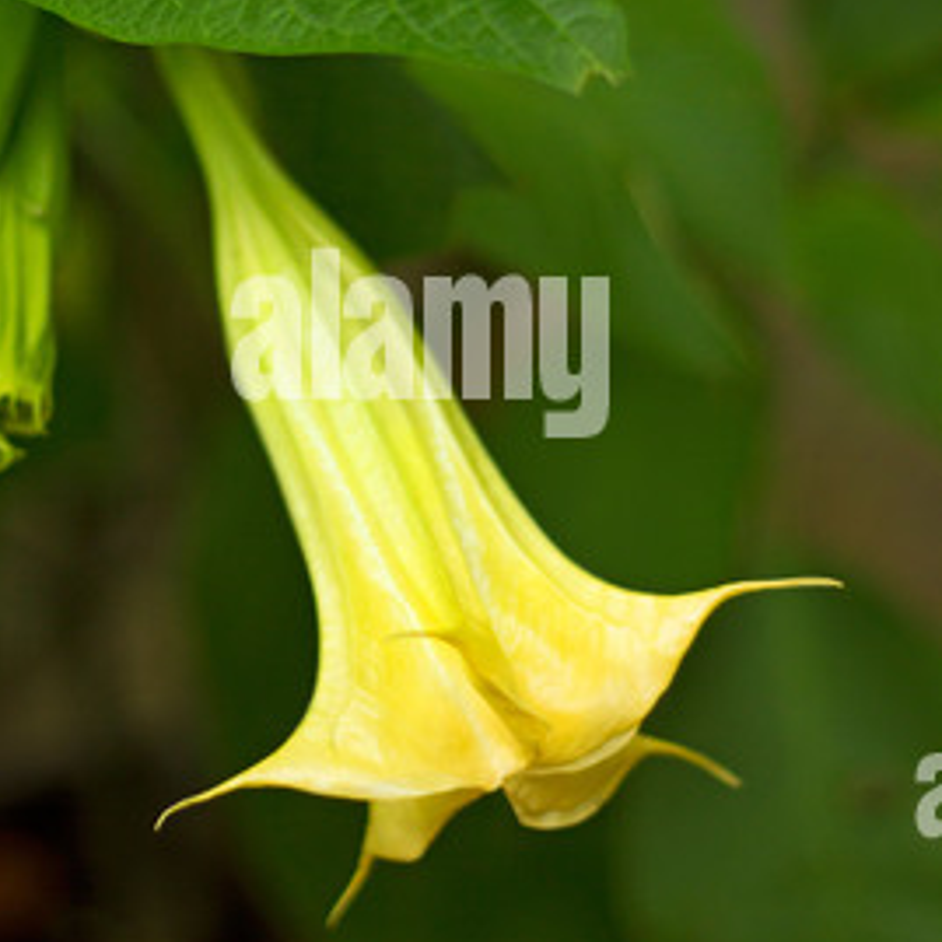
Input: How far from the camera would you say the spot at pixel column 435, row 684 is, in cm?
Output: 64.1 centimetres.
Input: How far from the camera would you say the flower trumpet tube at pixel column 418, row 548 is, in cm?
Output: 67.2 centimetres.
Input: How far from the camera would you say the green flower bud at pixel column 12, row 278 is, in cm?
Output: 70.0 centimetres.
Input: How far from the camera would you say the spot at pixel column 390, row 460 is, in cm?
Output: 67.9 centimetres.
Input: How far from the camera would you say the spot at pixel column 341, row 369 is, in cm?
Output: 68.9 centimetres.
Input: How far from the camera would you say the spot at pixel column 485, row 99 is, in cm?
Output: 81.5 centimetres.
